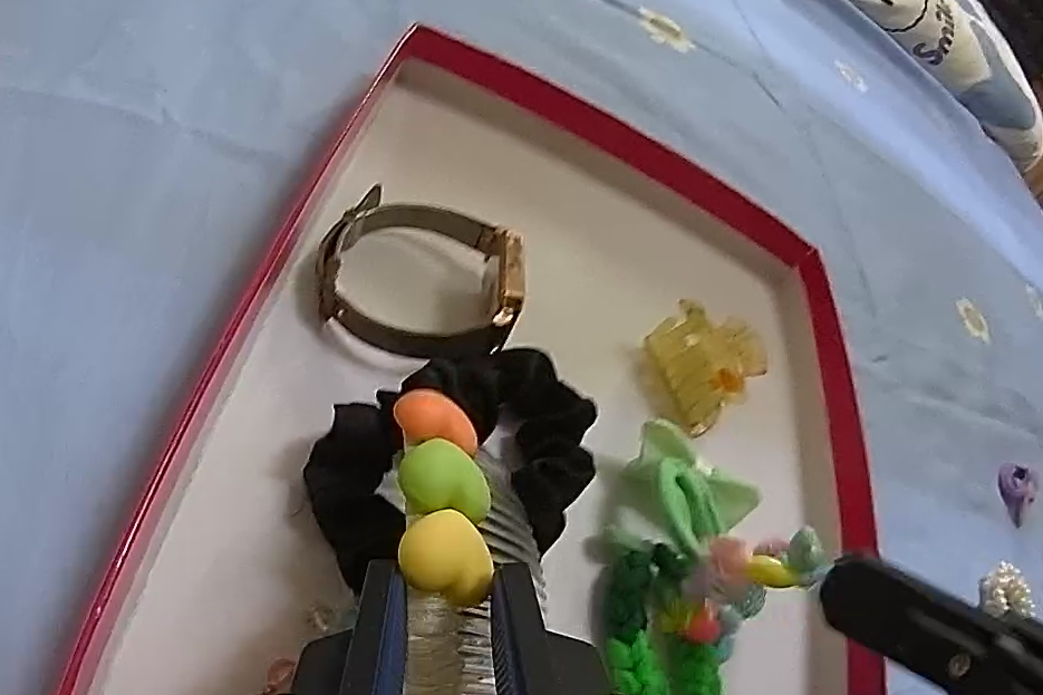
- Rotating the picture 90 degrees counterclockwise, which would sit farther right, the watch or the black scrunchie?
A) the black scrunchie B) the watch
- A)
- Tapping the black scrunchie on its right edge sends it which way, toward the centre or away from the centre of the image?
A) away from the centre B) toward the centre
- A)
- Does dragging the black scrunchie rightward take it away from the middle of the image?
A) no B) yes
- A)
